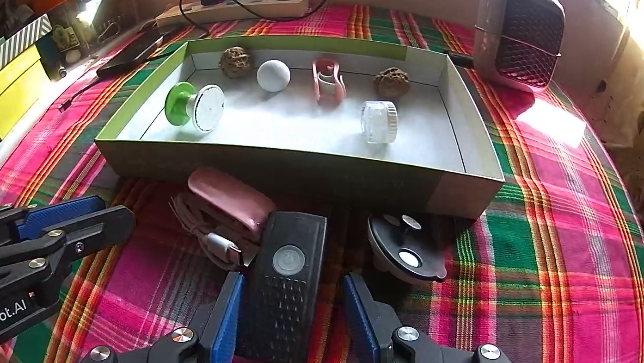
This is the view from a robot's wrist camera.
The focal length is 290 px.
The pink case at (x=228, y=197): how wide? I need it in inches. To grasp the pink case at (x=228, y=197), the gripper must open about 0.7 inches.
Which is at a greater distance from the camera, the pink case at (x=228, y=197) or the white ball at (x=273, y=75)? Seen from the camera, of the pink case at (x=228, y=197) and the white ball at (x=273, y=75) the further one is the white ball.
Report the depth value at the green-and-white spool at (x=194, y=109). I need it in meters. The distance between the lens and the green-and-white spool at (x=194, y=109) is 0.168 meters.
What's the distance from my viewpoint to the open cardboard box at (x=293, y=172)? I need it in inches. The estimated depth of the open cardboard box at (x=293, y=172) from the camera is 5.5 inches.
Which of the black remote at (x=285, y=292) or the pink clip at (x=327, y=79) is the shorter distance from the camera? Between the black remote at (x=285, y=292) and the pink clip at (x=327, y=79), the one closer to the camera is the black remote.
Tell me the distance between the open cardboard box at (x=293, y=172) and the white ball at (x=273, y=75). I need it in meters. Taking depth into account, the open cardboard box at (x=293, y=172) and the white ball at (x=273, y=75) are 0.108 meters apart.
